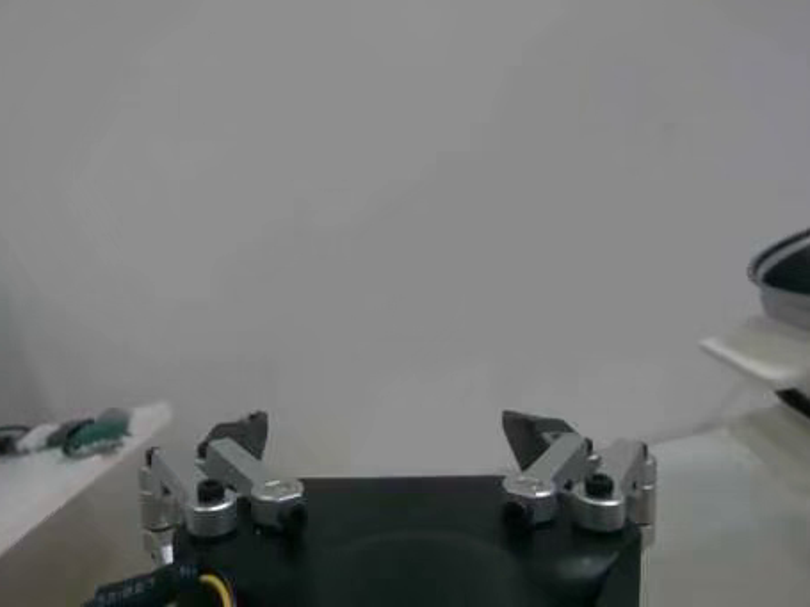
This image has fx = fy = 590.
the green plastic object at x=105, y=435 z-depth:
503 mm
